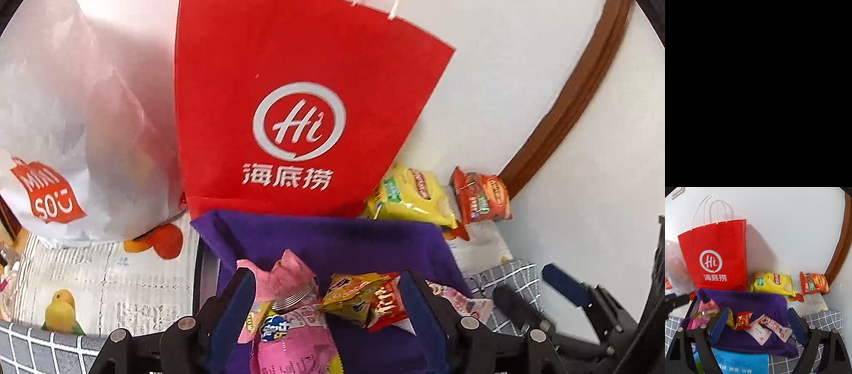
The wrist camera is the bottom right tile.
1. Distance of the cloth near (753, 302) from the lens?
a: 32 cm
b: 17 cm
a
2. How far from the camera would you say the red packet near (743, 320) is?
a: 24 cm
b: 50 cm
a
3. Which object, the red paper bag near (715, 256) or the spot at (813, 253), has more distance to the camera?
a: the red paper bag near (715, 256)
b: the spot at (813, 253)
b
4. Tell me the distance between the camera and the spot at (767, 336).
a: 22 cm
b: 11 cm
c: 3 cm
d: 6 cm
a
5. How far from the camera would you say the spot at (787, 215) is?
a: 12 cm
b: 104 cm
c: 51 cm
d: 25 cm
d
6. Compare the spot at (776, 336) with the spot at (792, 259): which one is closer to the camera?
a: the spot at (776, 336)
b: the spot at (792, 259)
a
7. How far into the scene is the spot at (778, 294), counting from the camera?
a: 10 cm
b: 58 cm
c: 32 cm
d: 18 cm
c
